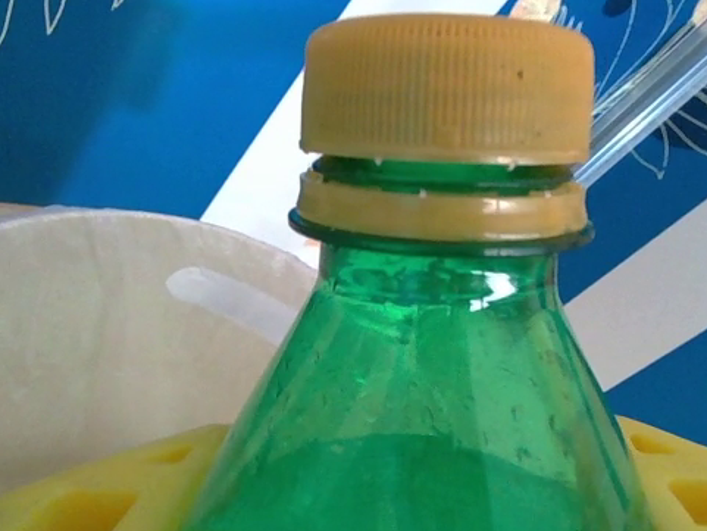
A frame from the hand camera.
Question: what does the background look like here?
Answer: it's mostly blue with wide white stripes and some thin white line drawings.

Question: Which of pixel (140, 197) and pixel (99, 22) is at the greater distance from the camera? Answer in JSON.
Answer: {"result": "pixel (140, 197)"}

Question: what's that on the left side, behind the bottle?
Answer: it looks like a whitish, round-rimmed container, maybe a bucket or bowl.

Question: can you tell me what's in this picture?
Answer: a close-up of a green plastic bottle with a yellow-orange cap, with a whitish round container beside it, yellow gripper parts at the lower edges, and a blue and white background.

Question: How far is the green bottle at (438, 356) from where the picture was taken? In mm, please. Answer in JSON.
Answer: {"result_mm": 64}

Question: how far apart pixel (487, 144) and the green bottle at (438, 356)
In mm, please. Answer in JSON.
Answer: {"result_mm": 24}

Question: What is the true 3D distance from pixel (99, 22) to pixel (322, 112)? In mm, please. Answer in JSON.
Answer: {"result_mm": 327}

